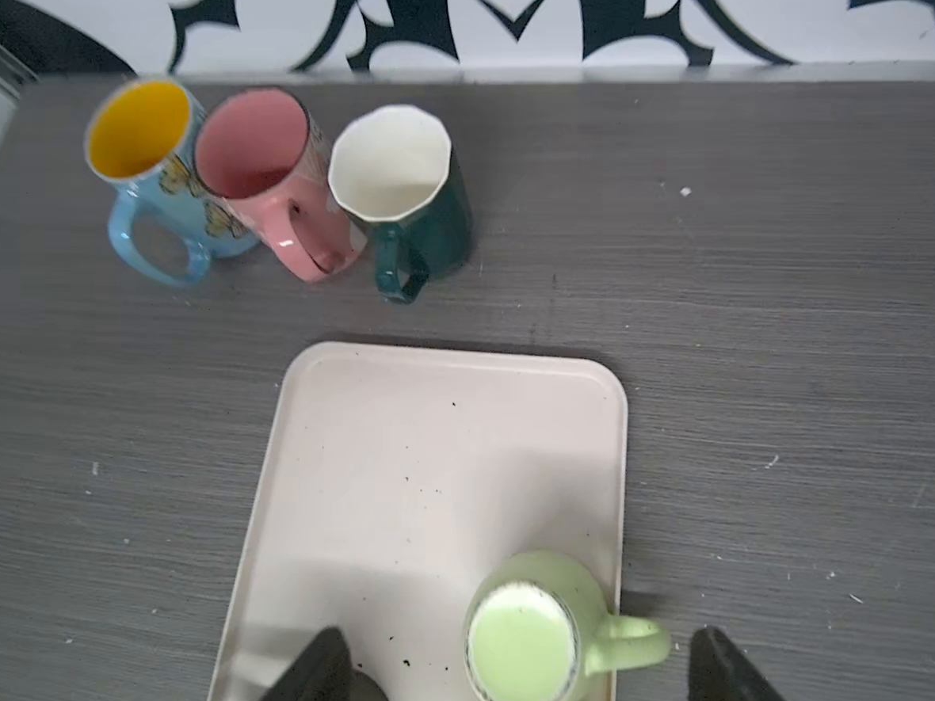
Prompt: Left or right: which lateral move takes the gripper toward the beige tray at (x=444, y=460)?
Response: left

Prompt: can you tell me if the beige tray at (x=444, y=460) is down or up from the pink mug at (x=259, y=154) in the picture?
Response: down

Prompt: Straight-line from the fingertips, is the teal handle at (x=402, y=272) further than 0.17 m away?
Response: yes

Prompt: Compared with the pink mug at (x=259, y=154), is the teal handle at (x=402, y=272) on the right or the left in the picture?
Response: right

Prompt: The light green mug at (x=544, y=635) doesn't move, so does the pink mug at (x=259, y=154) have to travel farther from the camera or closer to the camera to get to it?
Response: closer

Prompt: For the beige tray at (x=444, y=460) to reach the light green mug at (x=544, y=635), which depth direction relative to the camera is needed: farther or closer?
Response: closer

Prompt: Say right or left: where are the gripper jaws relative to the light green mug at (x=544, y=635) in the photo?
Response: left

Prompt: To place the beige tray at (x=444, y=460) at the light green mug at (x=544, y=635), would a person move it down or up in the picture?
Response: down

